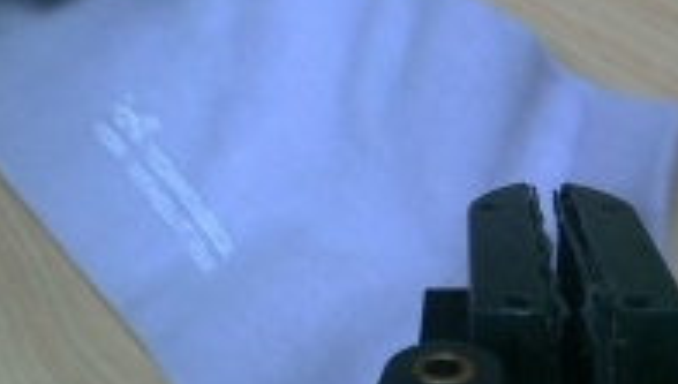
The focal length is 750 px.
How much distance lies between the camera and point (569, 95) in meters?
0.126

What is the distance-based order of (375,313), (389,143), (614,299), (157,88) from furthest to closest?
(157,88) > (389,143) > (375,313) > (614,299)

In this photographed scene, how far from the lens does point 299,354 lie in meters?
0.106

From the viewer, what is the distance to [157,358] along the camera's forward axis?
13.7 cm

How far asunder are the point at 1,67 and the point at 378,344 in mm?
121

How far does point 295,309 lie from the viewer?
11.2 cm

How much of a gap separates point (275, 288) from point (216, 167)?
34 millimetres

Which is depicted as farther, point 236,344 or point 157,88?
point 157,88

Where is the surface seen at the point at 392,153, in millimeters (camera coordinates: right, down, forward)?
(10, -6, 128)

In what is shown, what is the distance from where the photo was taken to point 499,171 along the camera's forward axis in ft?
0.387

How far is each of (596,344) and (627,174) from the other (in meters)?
0.047

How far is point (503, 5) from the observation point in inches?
6.01

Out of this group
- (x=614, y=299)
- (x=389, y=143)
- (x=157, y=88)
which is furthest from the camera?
(x=157, y=88)

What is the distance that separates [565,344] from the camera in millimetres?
86

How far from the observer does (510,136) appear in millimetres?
122

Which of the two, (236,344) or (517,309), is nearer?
(517,309)

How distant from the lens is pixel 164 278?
0.133m

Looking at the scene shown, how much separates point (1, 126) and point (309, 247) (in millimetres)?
89

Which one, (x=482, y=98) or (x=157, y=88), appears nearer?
(x=482, y=98)

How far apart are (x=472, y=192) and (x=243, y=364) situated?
42 mm

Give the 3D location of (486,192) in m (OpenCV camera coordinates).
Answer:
(0.023, 0.000, 0.115)

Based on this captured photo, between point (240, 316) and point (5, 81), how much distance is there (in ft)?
0.318

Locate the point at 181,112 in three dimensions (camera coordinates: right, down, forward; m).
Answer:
(-0.030, -0.016, 0.160)
